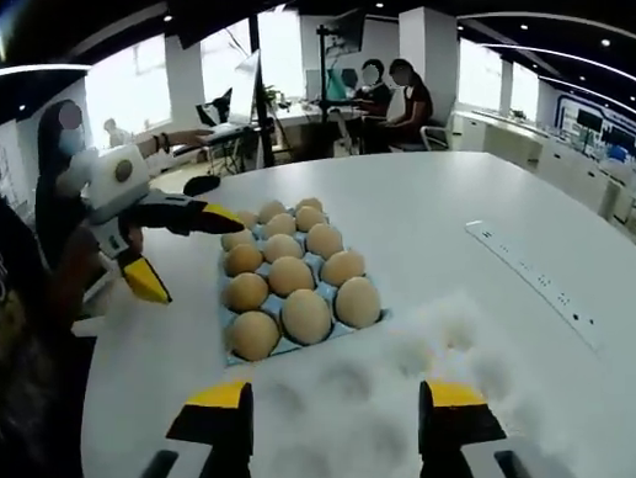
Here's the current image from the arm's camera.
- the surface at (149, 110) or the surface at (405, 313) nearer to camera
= surface at (405, 313)
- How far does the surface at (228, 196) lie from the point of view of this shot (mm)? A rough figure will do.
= 544
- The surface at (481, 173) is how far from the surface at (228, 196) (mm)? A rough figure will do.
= 696
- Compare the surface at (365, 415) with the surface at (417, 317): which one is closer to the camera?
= surface at (365, 415)
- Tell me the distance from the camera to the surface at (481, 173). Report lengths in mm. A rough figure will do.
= 647
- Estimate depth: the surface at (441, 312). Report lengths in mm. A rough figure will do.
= 203
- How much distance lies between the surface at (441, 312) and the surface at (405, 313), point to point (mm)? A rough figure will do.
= 33
